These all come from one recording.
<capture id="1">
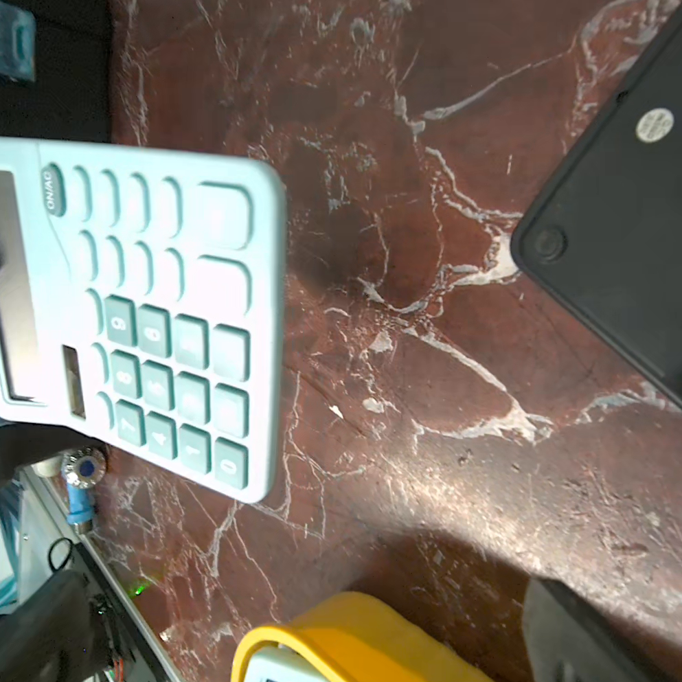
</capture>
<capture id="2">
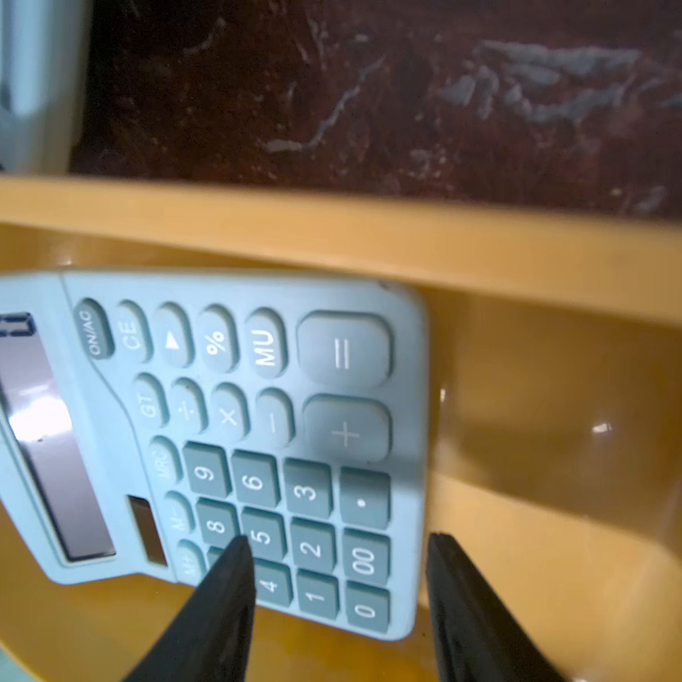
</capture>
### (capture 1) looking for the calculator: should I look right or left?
left

